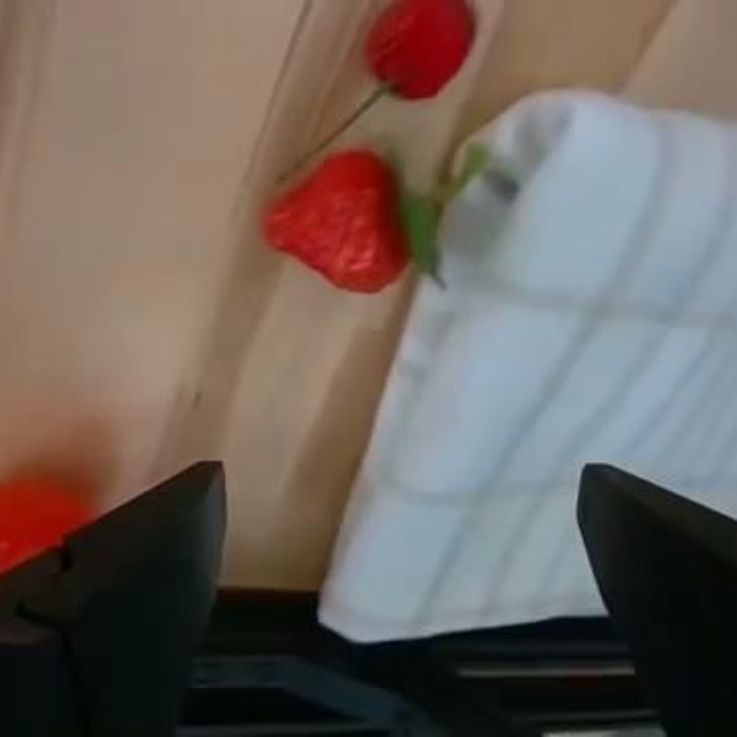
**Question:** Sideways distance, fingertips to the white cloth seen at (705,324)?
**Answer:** 8.8 cm to the right, approximately.

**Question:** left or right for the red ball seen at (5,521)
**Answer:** It's left for the red ball seen at (5,521).

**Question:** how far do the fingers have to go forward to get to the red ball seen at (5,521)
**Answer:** Roughly 4.9 cm ahead of the tips.

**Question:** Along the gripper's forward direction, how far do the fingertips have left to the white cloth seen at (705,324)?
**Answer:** About 7.8 cm.

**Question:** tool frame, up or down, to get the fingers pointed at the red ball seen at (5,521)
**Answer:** It's down.

